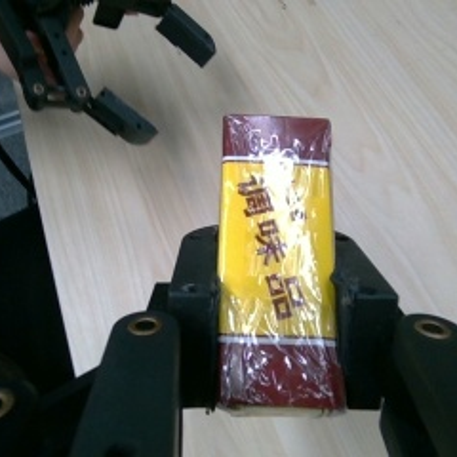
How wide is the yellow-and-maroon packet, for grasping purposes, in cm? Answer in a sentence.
I'd put it at 2.3 centimeters.
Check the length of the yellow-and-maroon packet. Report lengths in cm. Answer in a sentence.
I make the yellow-and-maroon packet about 6.2 centimeters.
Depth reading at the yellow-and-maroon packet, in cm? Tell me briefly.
Somewhere near 7.6 centimeters.
